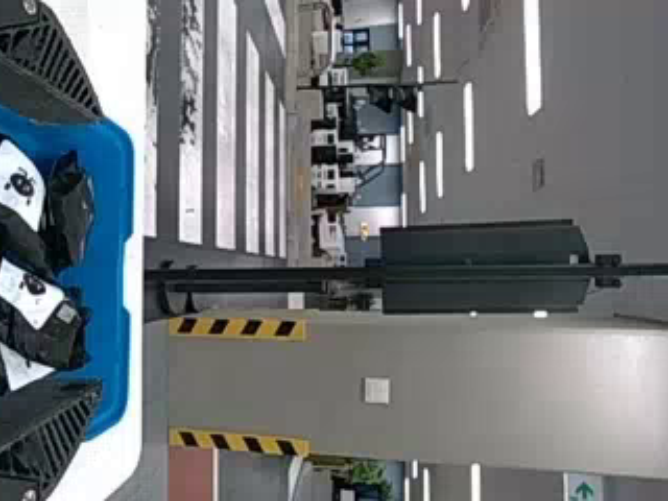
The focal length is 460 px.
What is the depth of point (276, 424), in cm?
244.8
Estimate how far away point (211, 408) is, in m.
2.522
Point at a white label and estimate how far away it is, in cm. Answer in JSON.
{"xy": [11, 178], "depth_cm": 38.1}
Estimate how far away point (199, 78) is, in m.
3.143
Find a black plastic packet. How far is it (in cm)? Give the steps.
Position in the image: (67, 197)
Opposite edges: (63, 269), (76, 155)
Apparent size = sqrt((76 - 63)^2 + (269 - 155)^2) = 115 px
Actual size ≈ 11.9 cm
Depth = focal length * actual size / apparent size = 460 * 11.9 / 115 = 47.6 cm
